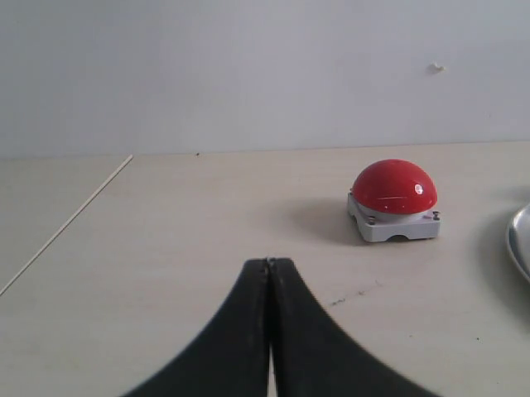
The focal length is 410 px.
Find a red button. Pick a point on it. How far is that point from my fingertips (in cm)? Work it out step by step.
Where the fingertips would meet: pixel (269, 288), depth ≈ 12.0 cm
Red button: pixel (392, 186), depth ≈ 44.3 cm
Ahead = object depth − fingertip depth = 44.3 − 12.0 = 32.3 cm
Right of the fingertips ≈ 13.8 cm
Down from the fingertips ≈ -2.5 cm
Total distance = √(ahead² + right² + down²) = √(32.3² + 13.8² + (-2.5)²) = 35.2 cm
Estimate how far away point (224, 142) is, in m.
0.721
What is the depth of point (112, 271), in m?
0.459
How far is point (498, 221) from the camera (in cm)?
47.2
